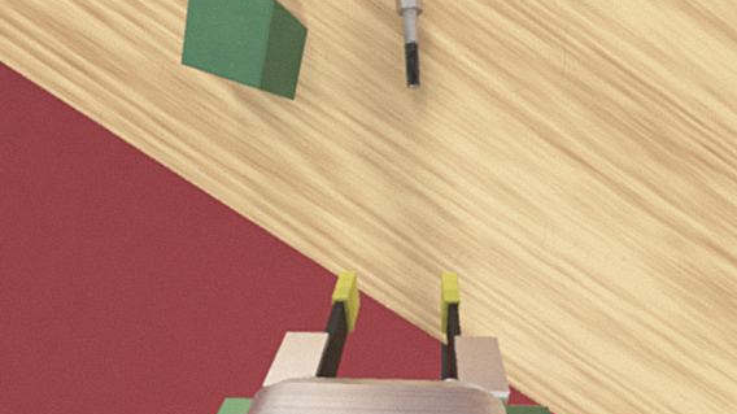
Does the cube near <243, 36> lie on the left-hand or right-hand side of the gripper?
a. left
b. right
a.
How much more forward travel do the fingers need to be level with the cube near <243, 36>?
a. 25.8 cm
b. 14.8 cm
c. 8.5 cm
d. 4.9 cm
b.
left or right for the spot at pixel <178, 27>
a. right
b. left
b.
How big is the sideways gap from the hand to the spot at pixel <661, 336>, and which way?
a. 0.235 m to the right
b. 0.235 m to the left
a.
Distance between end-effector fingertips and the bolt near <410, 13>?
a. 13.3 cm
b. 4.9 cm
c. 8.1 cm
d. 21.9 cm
d.
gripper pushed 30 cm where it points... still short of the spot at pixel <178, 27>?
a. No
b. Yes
a.
